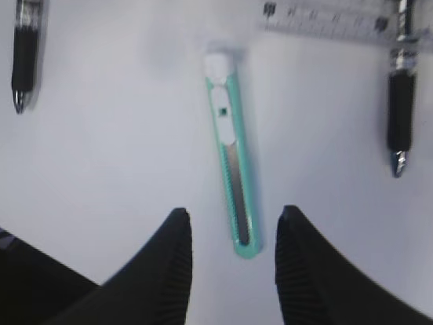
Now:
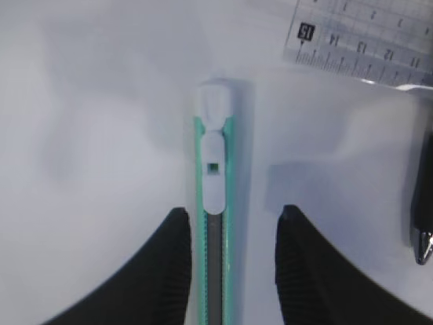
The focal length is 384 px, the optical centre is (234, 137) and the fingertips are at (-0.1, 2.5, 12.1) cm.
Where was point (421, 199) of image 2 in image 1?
[388, 126]
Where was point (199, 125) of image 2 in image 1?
[209, 83]
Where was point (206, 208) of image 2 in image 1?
[223, 141]
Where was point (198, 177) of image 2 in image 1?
[214, 120]
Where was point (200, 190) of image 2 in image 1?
[216, 129]
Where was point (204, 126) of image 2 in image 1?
[212, 83]
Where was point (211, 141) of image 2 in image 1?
[219, 93]
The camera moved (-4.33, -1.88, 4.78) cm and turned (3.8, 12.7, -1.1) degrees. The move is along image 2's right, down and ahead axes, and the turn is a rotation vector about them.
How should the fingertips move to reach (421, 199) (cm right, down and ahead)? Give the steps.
Same point in image 1: (388, 126)
Lens distortion: small
Without the rotation = (388, 126) rotated by (-3.8, -12.7, 1.1) degrees = (296, 153)
Shift in x = 296 - 421 = -125 px
Pixels from centre = 296 - 234 = 62 px
Depth = (focal length * move right - pixels from centre * move ahead) / shift = (384 * (-4.33) - 62 * 4.78) / (-125) = (-1662.72 - 296.36) / (-125) = -1959.08 / (-125) = 15.7 cm
Right of the camera = (x - centre x) * depth / focal length = (421 - 234) * 15.7 / 384 = 7.6 cm
Down from the camera = (y - centre y) * depth / focal length = (199 - 137) * 15.7 / 384 = 2.5 cm
From the fingertips = (right, down, depth) - fingertips = (7.6, 2.5, 15.7) - (-0.1, 2.5, 12.1) = (7.7, 0.0, 3.6) cm
Between the fingers? no
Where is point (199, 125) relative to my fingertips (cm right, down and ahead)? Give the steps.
Same point in image 1: (209, 83)
Lens distortion: small
Without the rotation = (209, 83) rotated by (-3.8, -12.7, 1.1) degrees = (122, 106)
Shift in x = 122 - 199 = -77 px
Pixels from centre = 122 - 234 = -112 px
Depth = (focal length * move right - pixels from centre * move ahead) / shift = (384 * (-4.33) - (-112) * 4.78) / (-77) = (-1662.72 - (-535.36)) / (-77) = -1127.36 / (-77) = 14.6 cm
Right of the camera = (x - centre x) * depth / focal length = (199 - 234) * 14.6 / 384 = -1.3 cm
Down from the camera = (y - centre y) * depth / focal length = (125 - 137) * 14.6 / 384 = -0.5 cm
From the fingertips = (right, down, depth) - fingertips = (-1.3, -0.5, 14.6) - (-0.1, 2.5, 12.1) = (-1.2, -3.0, 2.5) cm
Between the fingers? no
